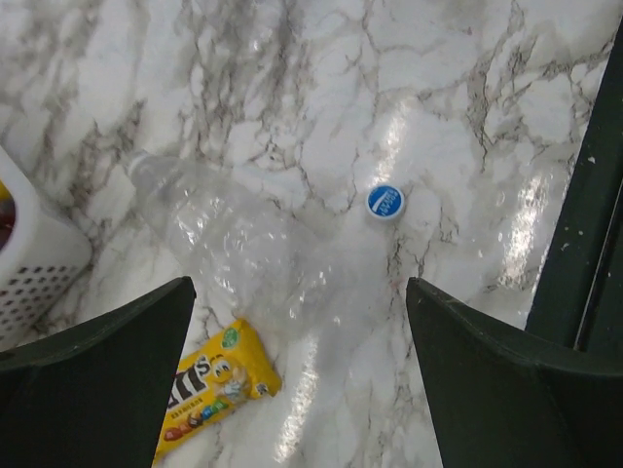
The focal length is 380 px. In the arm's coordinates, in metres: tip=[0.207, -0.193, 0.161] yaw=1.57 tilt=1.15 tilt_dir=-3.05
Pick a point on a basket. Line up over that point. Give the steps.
Basket: at (46, 253)
Going straight down, the gripper lands at: (346, 314)
Error right in the picture ~ -0.202 m
Error up in the picture ~ 0.040 m
Picture right, in the arm's axes = (cos(yaw), sin(yaw)) = (cos(1.57), sin(1.57)) = (0.001, 1.000)
Picture up, in the arm's axes = (-sin(yaw), cos(yaw)) = (-1.000, 0.001)
Move = error right * picture right + error up * picture up = -0.202 * (0.001, 1.000) + 0.040 * (-1.000, 0.001) = (-0.040, -0.202) m
Target = tip + move = (0.207, -0.193) + (-0.040, -0.202) = (0.167, -0.395) m
Distance to move = sqrt((-0.040)**2 + (-0.202)**2) = 0.206 m
Lined up before moving (within 0.02 m)? 0.206 >= 0.02, so no
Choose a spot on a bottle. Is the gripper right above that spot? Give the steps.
Bottle: at (245, 253)
Going straight down, the gripper lands at: (346, 314)
Error right in the picture ~ -0.081 m
Error up in the picture ~ 0.051 m
Picture right, in the arm's axes = (cos(yaw), sin(yaw)) = (cos(1.57), sin(1.57)) = (0.001, 1.000)
Picture up, in the arm's axes = (-sin(yaw), cos(yaw)) = (-1.000, 0.001)
Move = error right * picture right + error up * picture up = -0.081 * (0.001, 1.000) + 0.051 * (-1.000, 0.001) = (-0.051, -0.081) m
Target = tip + move = (0.207, -0.193) + (-0.051, -0.081) = (0.156, -0.274) m
Distance to move = sqrt((-0.051)**2 + (-0.081)**2) = 0.096 m
Lined up (within 0.02 m)? 0.096 >= 0.02, so no
